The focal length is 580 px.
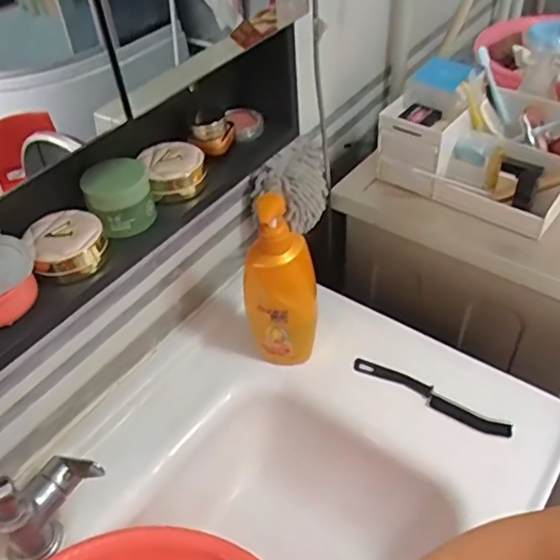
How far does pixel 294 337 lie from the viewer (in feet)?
2.50

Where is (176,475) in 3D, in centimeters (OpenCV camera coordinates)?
(-12.9, 24.3, 72.6)

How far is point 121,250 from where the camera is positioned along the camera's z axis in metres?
0.57

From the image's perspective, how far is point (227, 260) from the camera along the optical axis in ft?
2.92

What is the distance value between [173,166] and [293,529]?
0.45 meters

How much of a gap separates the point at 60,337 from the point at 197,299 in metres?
0.22

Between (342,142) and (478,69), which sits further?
(342,142)

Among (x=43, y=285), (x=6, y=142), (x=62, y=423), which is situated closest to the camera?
(x=43, y=285)

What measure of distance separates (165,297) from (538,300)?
489 mm

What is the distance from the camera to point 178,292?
803 millimetres

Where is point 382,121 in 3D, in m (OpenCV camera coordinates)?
(0.141, -0.219, 0.802)

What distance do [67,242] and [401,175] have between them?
1.628 feet

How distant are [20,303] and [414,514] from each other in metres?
0.50

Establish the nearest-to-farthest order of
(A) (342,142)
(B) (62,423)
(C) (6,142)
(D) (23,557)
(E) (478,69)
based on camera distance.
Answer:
(D) (23,557) → (B) (62,423) → (E) (478,69) → (A) (342,142) → (C) (6,142)

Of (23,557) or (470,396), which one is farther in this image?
(470,396)

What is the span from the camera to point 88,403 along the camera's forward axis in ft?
2.45

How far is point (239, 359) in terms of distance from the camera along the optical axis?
822mm

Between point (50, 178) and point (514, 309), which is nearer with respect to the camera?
point (50, 178)

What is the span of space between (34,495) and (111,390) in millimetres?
181

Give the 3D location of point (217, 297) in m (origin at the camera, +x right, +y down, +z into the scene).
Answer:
(-0.092, 0.025, 0.853)

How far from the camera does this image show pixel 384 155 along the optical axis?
2.734 ft

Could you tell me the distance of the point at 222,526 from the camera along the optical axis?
0.71m

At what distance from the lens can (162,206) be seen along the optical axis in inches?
23.87
